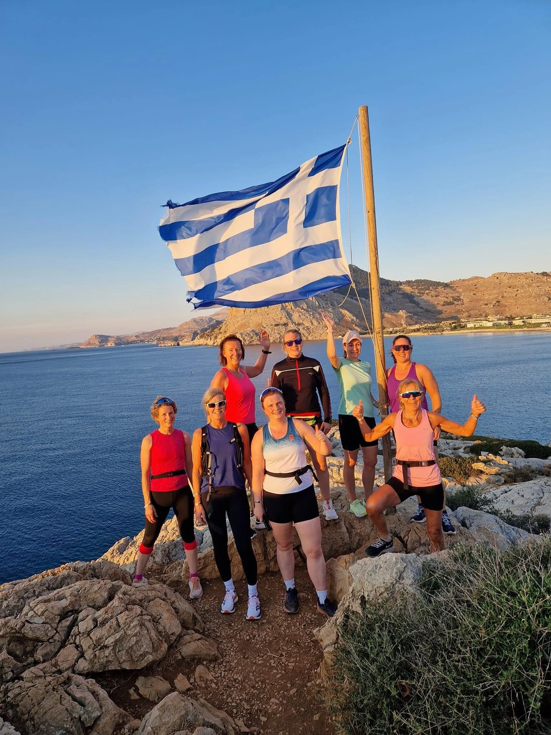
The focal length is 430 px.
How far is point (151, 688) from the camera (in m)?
3.854
